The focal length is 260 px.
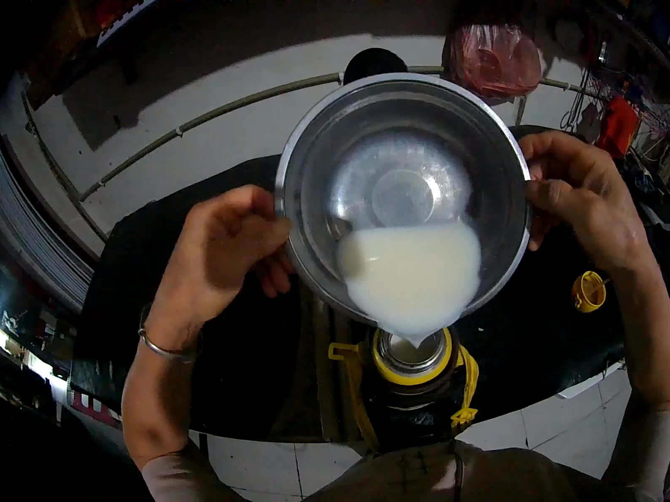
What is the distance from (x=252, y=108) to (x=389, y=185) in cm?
66.9

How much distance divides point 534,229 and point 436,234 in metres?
0.09

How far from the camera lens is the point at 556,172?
12.7 cm

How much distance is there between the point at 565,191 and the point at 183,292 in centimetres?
24.2

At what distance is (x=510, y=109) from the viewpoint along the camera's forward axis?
2.194 feet

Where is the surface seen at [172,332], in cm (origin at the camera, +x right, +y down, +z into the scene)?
(-11.2, 5.3, 14.4)

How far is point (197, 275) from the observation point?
0.14m

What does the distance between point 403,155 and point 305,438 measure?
1.251 feet

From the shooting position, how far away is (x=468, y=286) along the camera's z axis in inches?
6.95

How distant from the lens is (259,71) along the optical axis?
1.954 ft

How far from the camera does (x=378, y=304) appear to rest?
0.610ft

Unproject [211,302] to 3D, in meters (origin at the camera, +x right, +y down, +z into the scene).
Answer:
(-0.075, 0.030, 0.140)

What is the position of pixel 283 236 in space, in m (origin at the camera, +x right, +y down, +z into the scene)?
(-0.034, -0.010, 0.168)

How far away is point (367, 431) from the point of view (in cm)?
27.0

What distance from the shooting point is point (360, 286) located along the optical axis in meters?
0.20

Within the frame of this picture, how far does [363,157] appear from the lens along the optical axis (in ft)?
0.71
